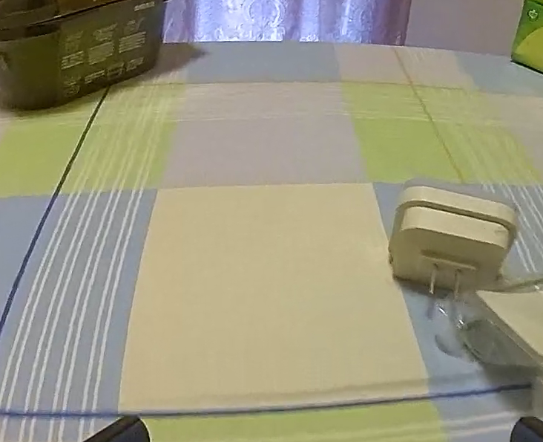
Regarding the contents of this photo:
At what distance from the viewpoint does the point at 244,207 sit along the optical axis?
1.148 feet

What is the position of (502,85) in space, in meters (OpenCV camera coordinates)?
(0.242, -0.152, 0.545)

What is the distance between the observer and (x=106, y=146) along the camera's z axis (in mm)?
407

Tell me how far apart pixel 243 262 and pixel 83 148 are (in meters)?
0.180

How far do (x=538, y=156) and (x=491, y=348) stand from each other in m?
0.248

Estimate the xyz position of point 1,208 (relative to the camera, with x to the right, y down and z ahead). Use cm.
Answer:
(-18.4, -1.3, 34.5)

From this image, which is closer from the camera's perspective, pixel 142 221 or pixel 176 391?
pixel 176 391

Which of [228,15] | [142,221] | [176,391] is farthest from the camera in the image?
[228,15]

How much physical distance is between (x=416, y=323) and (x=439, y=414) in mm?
58

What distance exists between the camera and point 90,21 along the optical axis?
423 millimetres

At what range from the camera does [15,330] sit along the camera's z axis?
0.264 m

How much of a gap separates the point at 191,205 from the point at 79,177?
9.1 cm

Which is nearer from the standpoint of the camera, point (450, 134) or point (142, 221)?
point (142, 221)

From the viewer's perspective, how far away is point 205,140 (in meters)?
0.418

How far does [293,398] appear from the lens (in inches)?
9.39

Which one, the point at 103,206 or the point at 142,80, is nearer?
the point at 103,206

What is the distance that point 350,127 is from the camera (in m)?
0.442

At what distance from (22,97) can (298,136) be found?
24.4 centimetres

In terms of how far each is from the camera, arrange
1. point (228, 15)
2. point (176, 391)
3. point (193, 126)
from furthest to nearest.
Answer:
point (228, 15)
point (193, 126)
point (176, 391)

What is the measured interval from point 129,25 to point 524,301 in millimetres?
392

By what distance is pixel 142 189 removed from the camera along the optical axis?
364mm

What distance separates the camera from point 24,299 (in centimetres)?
28.2

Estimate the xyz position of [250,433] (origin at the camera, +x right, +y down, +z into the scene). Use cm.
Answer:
(-1.0, 9.0, 22.4)
